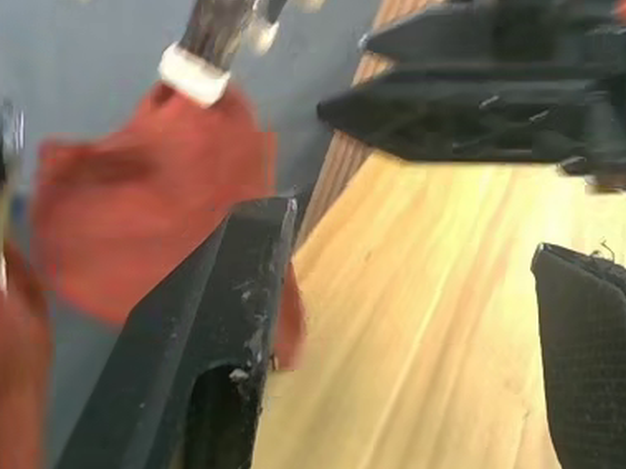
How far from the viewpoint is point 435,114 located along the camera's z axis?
166 mm

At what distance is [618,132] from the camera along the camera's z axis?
16.7 centimetres

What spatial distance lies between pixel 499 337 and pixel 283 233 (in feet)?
1.071

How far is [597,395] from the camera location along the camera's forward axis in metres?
0.078

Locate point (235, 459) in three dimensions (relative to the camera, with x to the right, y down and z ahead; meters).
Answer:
(-0.008, 0.023, 0.069)

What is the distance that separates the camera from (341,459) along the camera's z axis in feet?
1.019

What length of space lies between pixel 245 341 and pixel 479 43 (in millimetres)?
162

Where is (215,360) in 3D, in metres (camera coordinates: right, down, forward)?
(-0.009, 0.012, 0.064)

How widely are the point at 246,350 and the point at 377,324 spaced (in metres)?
0.304

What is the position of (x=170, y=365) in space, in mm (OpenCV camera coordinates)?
(-14, 13, 64)

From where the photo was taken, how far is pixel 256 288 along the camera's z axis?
7.3 centimetres

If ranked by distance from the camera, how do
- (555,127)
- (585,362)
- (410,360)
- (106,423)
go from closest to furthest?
(106,423) → (585,362) → (555,127) → (410,360)

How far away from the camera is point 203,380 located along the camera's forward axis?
6.4cm

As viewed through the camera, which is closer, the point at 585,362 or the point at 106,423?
the point at 106,423

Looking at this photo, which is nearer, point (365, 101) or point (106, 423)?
point (106, 423)

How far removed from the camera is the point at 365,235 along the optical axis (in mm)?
414

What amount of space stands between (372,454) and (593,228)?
0.924 feet

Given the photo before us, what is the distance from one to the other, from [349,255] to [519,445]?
146mm

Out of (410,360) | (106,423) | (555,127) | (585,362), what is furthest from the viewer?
(410,360)

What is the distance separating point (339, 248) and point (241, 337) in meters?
0.338

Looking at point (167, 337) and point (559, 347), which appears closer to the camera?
point (167, 337)

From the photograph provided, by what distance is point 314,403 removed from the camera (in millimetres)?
323

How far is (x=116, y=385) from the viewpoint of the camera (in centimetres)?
6.3
